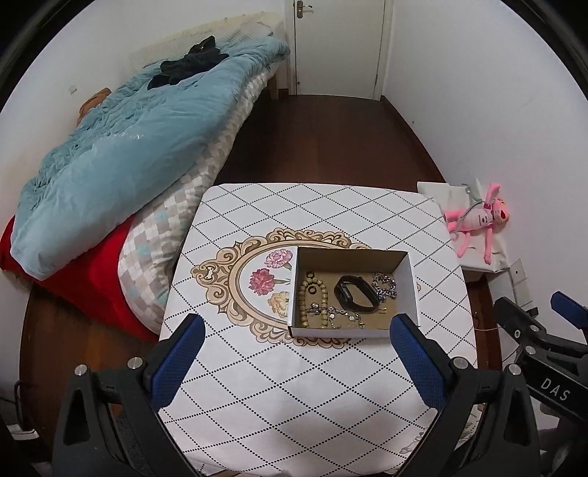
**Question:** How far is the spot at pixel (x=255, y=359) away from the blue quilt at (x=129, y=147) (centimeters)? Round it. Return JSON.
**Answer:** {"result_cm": 50}

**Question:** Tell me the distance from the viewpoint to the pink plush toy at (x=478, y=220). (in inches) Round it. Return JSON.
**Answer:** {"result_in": 26}

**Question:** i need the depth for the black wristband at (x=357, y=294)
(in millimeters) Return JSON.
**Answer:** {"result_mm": 357}

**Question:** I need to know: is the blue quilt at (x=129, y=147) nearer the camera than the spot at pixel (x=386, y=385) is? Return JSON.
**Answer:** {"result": false}

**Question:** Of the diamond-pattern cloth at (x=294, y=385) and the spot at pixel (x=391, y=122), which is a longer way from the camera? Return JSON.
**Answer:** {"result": "spot at pixel (x=391, y=122)"}

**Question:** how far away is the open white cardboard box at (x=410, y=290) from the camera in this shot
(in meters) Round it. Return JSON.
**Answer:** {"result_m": 0.30}

